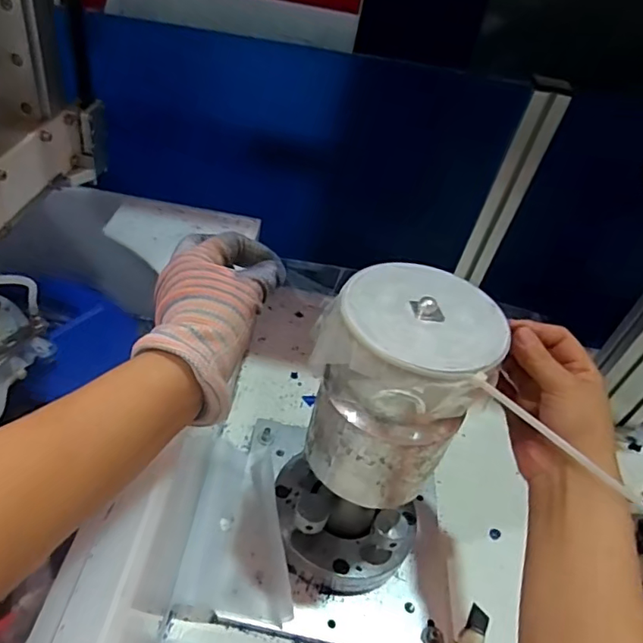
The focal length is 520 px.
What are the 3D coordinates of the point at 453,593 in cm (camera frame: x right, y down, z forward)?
(12.5, 26.5, 51.1)

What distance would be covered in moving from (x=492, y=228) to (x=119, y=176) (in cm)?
49.2

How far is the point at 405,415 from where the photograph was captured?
0.358 meters

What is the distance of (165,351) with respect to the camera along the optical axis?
0.979 ft

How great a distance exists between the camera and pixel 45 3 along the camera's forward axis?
1.392ft

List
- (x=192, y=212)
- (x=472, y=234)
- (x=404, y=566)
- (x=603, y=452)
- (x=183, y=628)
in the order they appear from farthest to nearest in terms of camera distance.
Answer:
(x=472, y=234), (x=192, y=212), (x=404, y=566), (x=183, y=628), (x=603, y=452)

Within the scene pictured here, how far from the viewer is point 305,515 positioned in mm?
448

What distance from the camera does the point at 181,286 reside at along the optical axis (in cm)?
33.4

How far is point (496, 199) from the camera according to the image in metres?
0.705

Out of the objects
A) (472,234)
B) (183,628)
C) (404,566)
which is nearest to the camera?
(183,628)

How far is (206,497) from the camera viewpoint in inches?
19.87

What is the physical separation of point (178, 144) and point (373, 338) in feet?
1.620

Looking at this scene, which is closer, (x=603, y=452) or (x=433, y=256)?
(x=603, y=452)

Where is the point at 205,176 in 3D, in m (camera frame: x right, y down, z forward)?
(-0.164, -0.197, 0.716)

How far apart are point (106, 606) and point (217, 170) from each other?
583 millimetres

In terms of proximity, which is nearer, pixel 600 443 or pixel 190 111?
pixel 600 443

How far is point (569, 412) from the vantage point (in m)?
0.384

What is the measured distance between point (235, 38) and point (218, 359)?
539 mm

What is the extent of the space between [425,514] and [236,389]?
0.265 m

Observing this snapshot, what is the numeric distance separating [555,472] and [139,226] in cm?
44.8

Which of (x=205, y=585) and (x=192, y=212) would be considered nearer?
(x=205, y=585)

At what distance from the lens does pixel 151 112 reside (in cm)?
66.5

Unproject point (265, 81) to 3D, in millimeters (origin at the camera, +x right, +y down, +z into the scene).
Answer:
(-79, -316, 713)
